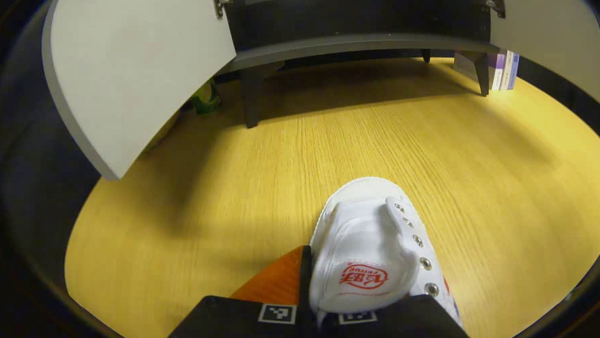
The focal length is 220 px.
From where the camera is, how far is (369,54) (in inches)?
19.44

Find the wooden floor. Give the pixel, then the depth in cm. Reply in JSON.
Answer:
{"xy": [222, 199], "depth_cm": 24.4}

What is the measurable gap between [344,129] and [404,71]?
11.62 inches

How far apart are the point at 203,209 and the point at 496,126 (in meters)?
0.46

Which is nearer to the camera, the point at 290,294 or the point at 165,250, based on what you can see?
the point at 290,294

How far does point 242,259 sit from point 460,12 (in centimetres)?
60.4

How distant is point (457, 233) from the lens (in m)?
0.16

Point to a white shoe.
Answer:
[367,246]

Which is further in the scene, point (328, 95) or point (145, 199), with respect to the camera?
point (328, 95)

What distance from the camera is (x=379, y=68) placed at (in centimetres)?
44.9

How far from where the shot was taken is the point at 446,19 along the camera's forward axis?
11.54 inches

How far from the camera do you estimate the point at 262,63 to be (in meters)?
0.25

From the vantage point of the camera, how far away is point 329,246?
0.13 meters

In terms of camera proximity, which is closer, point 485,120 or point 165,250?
point 165,250

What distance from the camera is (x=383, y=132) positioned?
27.9cm

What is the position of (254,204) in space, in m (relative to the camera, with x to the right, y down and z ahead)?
(-0.051, 0.045, 0.232)

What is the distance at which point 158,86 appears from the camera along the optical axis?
0.11 meters

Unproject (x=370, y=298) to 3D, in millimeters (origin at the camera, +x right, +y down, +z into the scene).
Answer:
(33, 74, 85)

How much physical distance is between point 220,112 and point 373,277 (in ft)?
1.36
